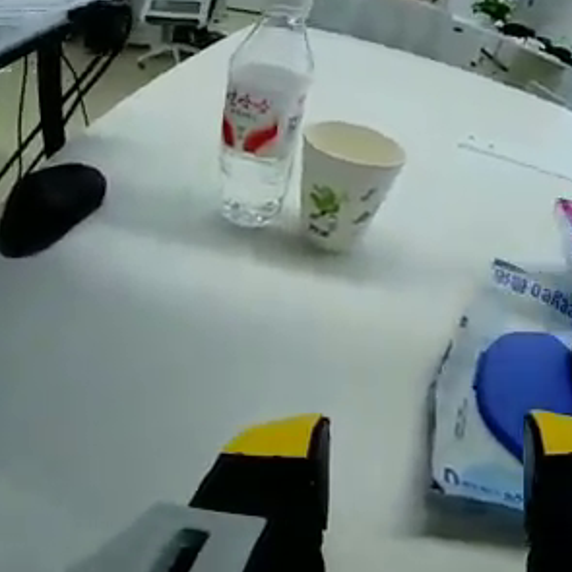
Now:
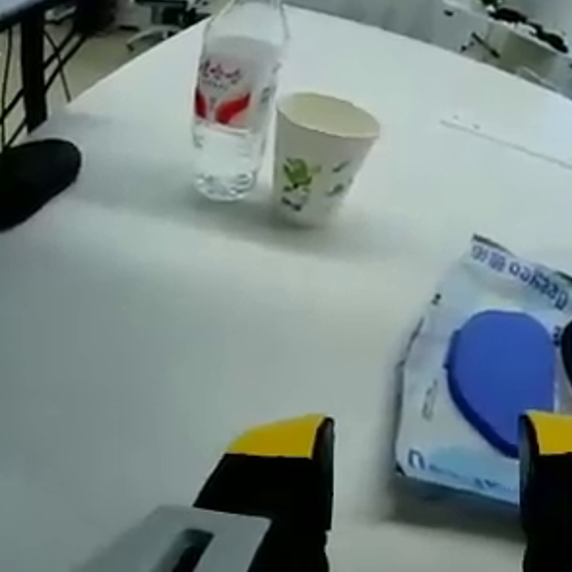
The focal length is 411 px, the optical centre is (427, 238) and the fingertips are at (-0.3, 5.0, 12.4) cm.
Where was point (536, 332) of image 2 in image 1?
[557, 351]
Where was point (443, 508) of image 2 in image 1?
[477, 523]
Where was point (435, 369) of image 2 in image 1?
[464, 389]
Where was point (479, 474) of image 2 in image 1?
[509, 488]
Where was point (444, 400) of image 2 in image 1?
[474, 419]
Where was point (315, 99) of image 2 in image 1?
[341, 128]
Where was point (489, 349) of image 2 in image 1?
[514, 369]
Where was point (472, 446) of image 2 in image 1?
[500, 462]
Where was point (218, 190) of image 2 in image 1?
[244, 217]
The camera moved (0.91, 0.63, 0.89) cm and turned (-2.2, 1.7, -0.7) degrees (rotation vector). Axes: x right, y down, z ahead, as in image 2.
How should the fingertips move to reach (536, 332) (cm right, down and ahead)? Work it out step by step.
Match in image 1: (557, 351)
Lens distortion: small
With the camera's turn undone = (557, 351) rotated by (2.2, -1.7, 0.7) degrees = (541, 335)
Disparity in x = 541 - 536 = 5 px, too small to triangulate
Depth by eye: about 27.4 cm
Right of the camera: about 7.6 cm
Down from the camera: about 6.5 cm
Offset = (right, down, depth) - fingertips = (7.6, 6.5, 27.4) - (-0.3, 5.0, 12.4) = (7.9, 1.5, 15.0) cm
Is that point where the fingertips would close? no
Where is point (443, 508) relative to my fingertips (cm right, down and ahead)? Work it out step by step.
Match in image 1: (477, 523)
Lens distortion: too large to triangulate
Depth by eye: about 16.5 cm
Right of the camera: about 0.8 cm
Down from the camera: about 12.9 cm
Offset = (right, down, depth) - fingertips = (0.8, 12.9, 16.5) - (-0.3, 5.0, 12.4) = (1.1, 7.9, 4.1) cm
Is that point where the fingertips would close? no
